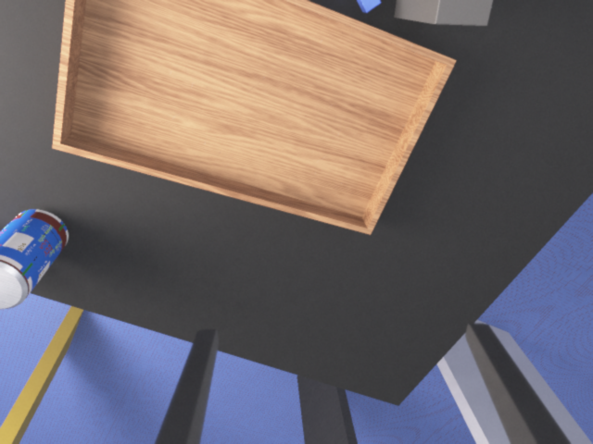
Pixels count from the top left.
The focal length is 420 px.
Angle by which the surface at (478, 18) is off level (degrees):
0
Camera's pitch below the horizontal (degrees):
61
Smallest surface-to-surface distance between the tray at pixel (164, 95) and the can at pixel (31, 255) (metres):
0.10
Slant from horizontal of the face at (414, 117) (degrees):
89
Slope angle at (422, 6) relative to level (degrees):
90
